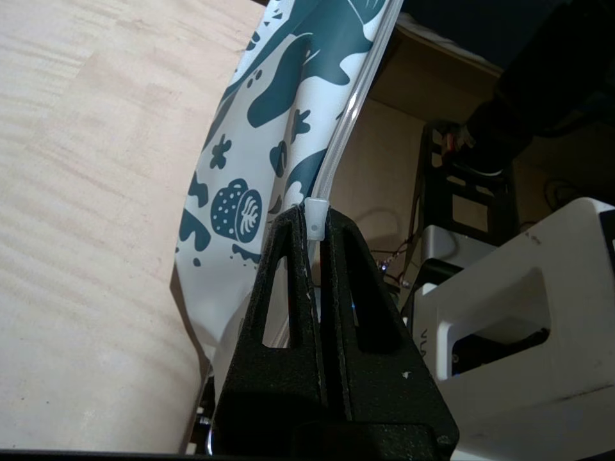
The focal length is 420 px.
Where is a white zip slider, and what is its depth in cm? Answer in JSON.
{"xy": [316, 205], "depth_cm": 11.7}
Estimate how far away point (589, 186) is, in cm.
165.1
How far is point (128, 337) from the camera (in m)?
0.20
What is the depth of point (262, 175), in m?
0.16
